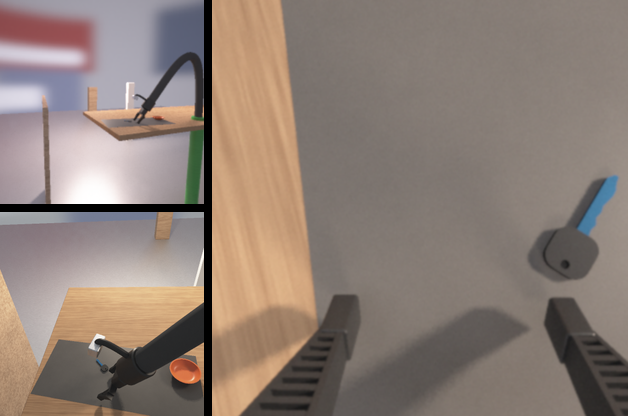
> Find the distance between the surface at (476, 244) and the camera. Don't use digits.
one hundred fifty-one millimetres
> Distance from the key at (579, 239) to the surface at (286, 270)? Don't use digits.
one hundred thirty-one millimetres
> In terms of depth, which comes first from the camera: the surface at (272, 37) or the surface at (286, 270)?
the surface at (286, 270)
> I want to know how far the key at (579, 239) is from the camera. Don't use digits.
one hundred forty-seven millimetres
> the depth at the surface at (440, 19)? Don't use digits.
one hundred seventy-four millimetres
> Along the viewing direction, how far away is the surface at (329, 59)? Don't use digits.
one hundred seventy-one millimetres
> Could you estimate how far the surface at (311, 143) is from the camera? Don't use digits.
one hundred sixty-three millimetres
